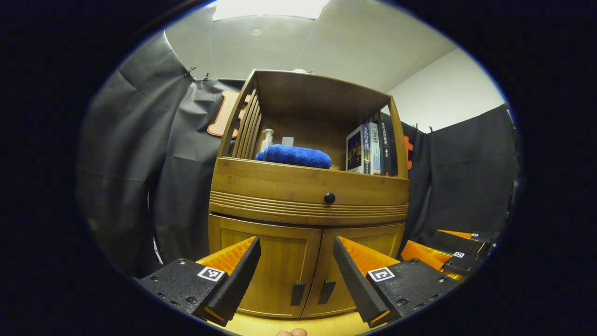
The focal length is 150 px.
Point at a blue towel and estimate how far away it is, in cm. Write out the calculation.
Position in the image: (281, 154)
Endpoints: (264, 151), (331, 160)
Apparent size = √((331 − 264)² + (160 − 151)²) = 68 px
Physical size ≈ 16.9 cm
Depth = focal length × physical size ÷ apparent size = 150 × 16.9 ÷ 68 = 37.3 cm
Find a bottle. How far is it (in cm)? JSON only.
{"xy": [268, 141], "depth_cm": 58.5}
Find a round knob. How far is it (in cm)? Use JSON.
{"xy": [328, 197], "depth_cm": 30.9}
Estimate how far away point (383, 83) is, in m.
1.461
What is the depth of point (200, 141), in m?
0.608
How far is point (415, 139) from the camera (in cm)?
84.7
